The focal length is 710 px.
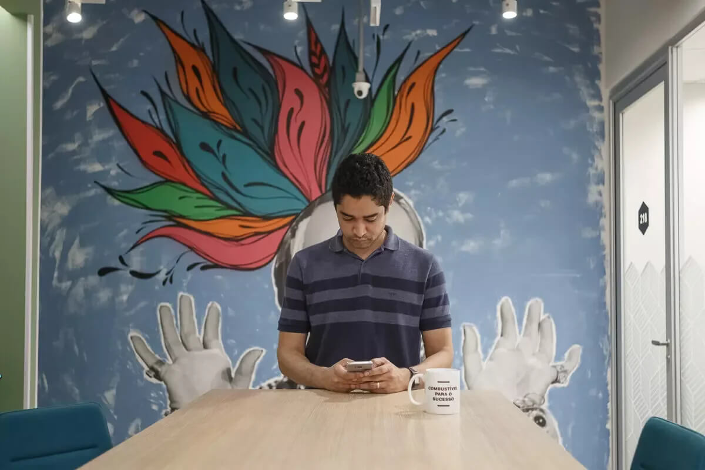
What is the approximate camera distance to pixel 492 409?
6.58 ft

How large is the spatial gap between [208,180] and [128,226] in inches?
20.5

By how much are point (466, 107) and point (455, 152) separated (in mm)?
263

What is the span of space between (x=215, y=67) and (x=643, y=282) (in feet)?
8.46

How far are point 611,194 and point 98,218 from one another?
2882mm

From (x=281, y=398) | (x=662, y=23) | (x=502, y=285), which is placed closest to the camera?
(x=281, y=398)

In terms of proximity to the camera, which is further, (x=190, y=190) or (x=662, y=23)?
(x=190, y=190)

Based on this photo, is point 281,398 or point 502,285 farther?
point 502,285

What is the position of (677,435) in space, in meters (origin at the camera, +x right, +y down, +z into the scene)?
(0.78, 0.48, 1.72)

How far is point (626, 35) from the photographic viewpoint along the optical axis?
3.69 m

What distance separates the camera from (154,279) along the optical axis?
4.00 meters

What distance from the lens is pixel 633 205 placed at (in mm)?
3730

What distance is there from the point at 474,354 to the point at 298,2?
7.35ft

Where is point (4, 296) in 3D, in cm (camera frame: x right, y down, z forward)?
(-191, 34, 390)

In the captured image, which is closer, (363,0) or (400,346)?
(400,346)

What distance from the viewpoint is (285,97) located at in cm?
404

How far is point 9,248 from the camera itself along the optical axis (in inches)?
154

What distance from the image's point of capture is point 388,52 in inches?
159

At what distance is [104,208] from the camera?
4020 mm

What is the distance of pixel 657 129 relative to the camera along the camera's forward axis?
3.42 meters

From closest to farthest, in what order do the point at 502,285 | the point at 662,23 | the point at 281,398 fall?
the point at 281,398 < the point at 662,23 < the point at 502,285

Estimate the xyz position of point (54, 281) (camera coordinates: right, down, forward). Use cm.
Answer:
(-168, 26, 400)

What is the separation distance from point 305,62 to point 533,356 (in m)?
2.10
